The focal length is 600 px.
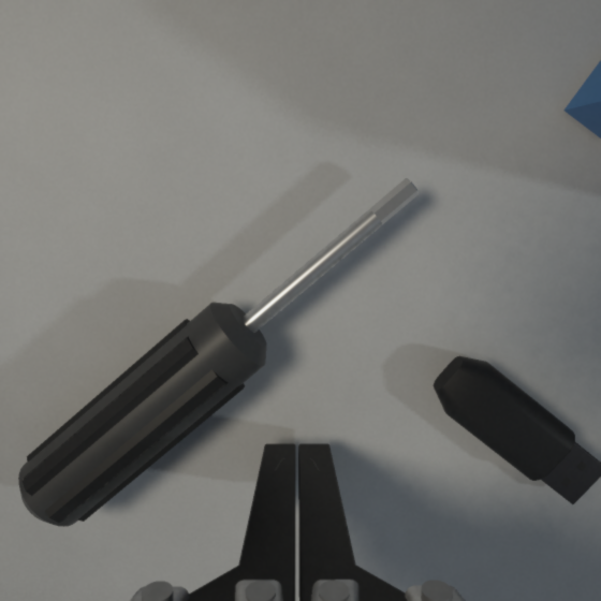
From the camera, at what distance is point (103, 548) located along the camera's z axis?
0.15 meters

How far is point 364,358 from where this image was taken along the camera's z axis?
5.63 inches

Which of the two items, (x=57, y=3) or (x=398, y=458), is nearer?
(x=57, y=3)

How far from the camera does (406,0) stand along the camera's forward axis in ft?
0.42

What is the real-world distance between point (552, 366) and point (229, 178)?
8.8 cm

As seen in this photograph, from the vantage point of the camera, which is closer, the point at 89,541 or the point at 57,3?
the point at 57,3

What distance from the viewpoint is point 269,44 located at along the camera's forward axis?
0.422ft

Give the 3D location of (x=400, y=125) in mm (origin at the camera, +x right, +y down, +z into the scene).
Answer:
(22, -39, 132)

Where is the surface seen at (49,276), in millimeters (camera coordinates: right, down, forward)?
(-58, -6, 138)

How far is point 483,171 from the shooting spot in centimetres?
13.4

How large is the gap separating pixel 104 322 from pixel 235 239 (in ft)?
0.12

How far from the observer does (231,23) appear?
0.419 feet

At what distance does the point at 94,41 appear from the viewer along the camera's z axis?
12.8 cm

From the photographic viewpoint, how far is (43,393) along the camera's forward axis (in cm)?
14.4

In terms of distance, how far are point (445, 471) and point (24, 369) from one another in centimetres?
10.6

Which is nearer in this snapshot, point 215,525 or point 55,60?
point 55,60

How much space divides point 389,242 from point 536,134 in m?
0.04
